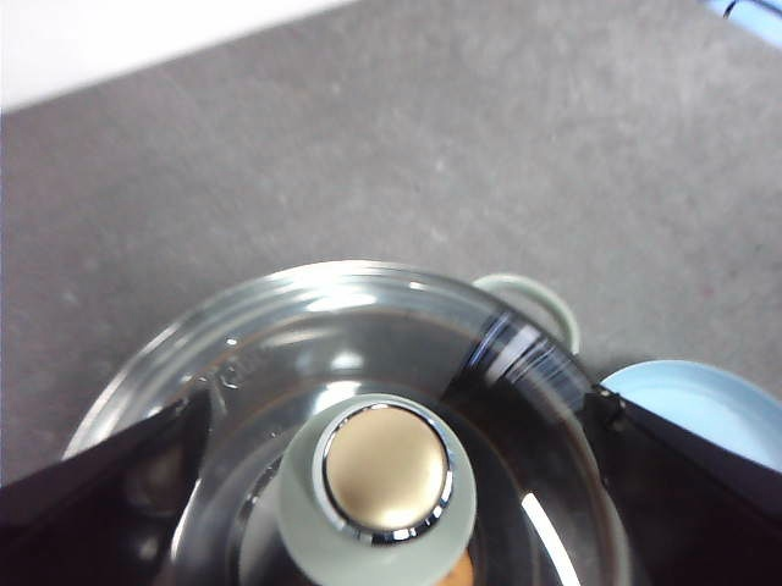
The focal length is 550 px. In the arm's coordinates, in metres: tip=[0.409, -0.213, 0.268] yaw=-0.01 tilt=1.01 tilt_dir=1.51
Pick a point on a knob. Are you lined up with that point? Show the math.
Knob: pixel (381, 469)
Going straight down, the gripper lands at: (385, 483)
Error right in the image ≈ -0.001 m
Error up in the image ≈ 0.004 m
Image right, in the arm's axes = (cos(yaw), sin(yaw)) = (cos(-0.01), sin(-0.01)) = (1.000, -0.010)
Image up, in the arm's axes = (-sin(yaw), cos(yaw)) = (0.010, 1.000)
Move = error right × image right + error up × image up = -0.001 × (1.000, -0.010) + 0.004 × (0.010, 1.000) = (-0.001, 0.004) m
New position = tip + move = (0.409, -0.213) + (-0.001, 0.004) = (0.408, -0.209) m
Distance to move = √((-0.001)² + 0.004²) = 0.004 m
Lined up (within 0.02 m)? 0.004 < 0.02, so yes
